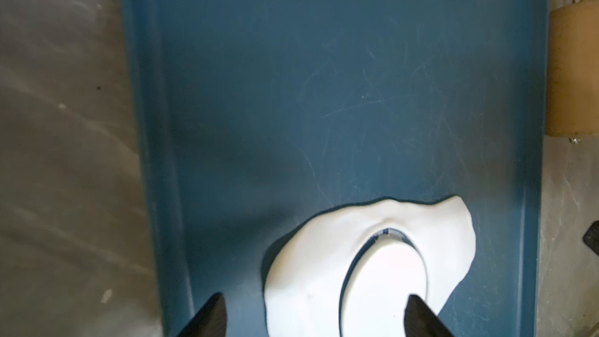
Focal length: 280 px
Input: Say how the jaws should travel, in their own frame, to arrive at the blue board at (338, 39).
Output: Head 13 millimeters right, 72 millimeters up and 77 millimeters forward.
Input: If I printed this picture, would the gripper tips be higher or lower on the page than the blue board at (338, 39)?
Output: In the picture, the gripper tips appear lower than the blue board at (338, 39).
